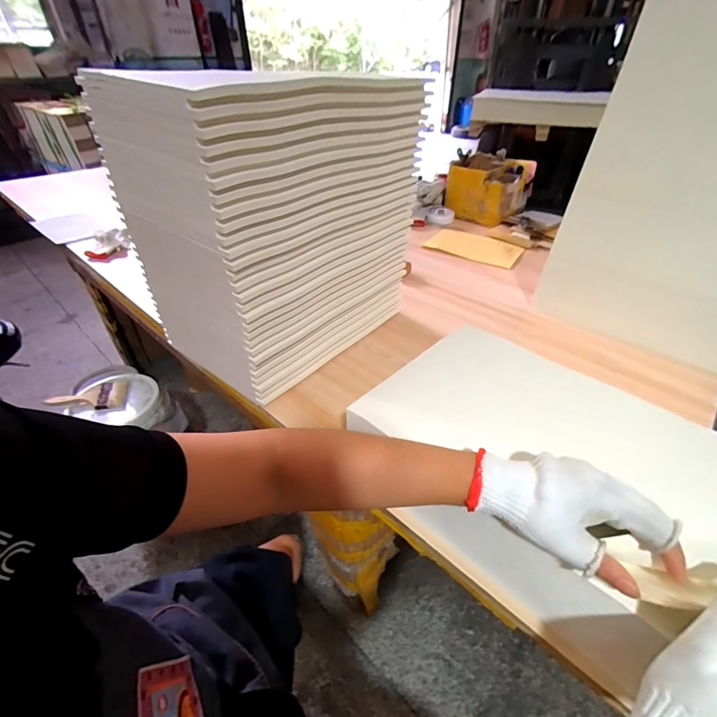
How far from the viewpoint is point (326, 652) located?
100.9 cm

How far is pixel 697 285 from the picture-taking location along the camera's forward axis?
64.1 centimetres

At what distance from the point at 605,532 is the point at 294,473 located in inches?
10.08

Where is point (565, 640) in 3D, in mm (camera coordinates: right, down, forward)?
(191, 261, 339)

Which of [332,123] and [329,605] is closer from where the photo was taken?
[332,123]

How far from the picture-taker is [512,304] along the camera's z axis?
85.9 cm

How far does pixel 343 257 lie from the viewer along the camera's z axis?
1.902 ft

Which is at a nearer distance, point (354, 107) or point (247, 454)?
point (247, 454)

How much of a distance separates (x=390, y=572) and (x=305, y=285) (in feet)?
3.35

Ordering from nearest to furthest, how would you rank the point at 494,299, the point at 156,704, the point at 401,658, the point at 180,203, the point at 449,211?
the point at 156,704, the point at 180,203, the point at 494,299, the point at 401,658, the point at 449,211

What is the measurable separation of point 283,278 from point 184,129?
188 millimetres

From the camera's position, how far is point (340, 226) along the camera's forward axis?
1.800 ft

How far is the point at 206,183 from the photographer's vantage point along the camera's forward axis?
0.39 meters

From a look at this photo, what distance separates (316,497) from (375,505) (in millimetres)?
54

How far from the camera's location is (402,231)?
0.67 meters

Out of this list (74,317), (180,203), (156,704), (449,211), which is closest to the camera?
(156,704)

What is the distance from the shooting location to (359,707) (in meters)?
0.91

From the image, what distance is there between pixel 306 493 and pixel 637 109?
72.8 centimetres

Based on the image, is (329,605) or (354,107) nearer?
(354,107)

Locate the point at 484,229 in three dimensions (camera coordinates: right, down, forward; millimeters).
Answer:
(388, -395, 1158)

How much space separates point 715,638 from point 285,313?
1.654 ft

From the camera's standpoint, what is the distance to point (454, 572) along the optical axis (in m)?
0.41

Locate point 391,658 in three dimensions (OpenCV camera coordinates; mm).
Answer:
(90, 806, 990)
